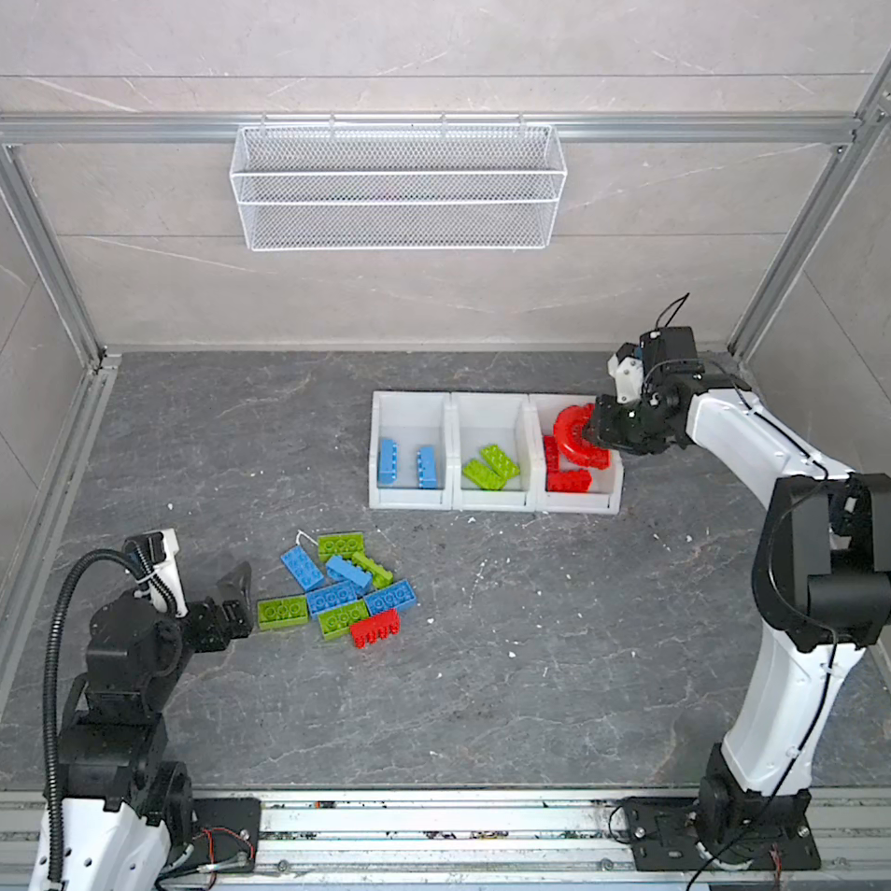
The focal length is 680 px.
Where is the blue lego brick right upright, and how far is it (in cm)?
(388, 449), 105.1 cm
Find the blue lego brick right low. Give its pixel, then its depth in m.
(428, 468), 1.031 m
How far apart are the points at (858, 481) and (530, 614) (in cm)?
46.8
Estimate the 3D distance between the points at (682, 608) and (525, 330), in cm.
54.6
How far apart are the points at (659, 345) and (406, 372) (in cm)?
48.1
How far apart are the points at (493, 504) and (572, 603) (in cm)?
17.1
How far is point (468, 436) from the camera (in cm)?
111.2
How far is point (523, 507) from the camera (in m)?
0.993
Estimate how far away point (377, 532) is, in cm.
99.8
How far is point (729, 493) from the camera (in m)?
1.049
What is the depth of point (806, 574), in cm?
53.2
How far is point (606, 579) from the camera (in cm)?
95.3
